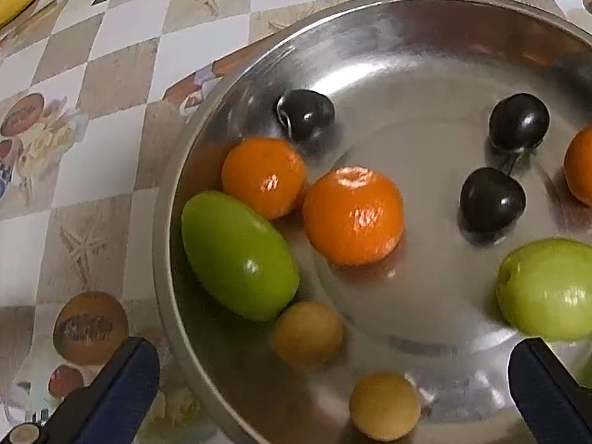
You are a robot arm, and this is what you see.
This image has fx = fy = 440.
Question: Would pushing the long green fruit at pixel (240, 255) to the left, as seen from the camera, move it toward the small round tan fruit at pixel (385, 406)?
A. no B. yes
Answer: A. no

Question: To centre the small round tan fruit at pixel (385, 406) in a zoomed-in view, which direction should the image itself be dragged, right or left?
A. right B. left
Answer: B. left

